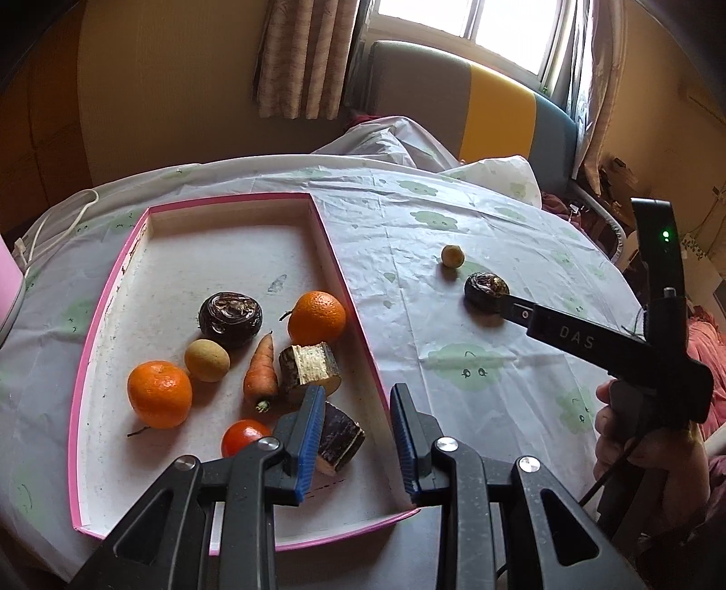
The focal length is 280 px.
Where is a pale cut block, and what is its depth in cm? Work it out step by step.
Position in the image: (309, 367)
Endpoints: (282, 377), (336, 364)
Apparent size = √((336 - 282)² + (377 - 364)²) = 56 px
Physical size ≈ 3.1 cm
Depth = focal length · physical size / apparent size = 280 · 3.1 / 56 = 15.5 cm
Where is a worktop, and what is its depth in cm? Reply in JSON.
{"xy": [453, 344], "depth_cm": 21.5}
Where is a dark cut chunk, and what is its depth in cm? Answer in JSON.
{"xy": [340, 438], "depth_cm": 12.0}
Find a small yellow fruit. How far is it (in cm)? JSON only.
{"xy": [452, 256], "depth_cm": 26.8}
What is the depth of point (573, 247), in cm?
41.0
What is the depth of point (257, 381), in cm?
14.5
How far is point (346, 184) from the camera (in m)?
0.36
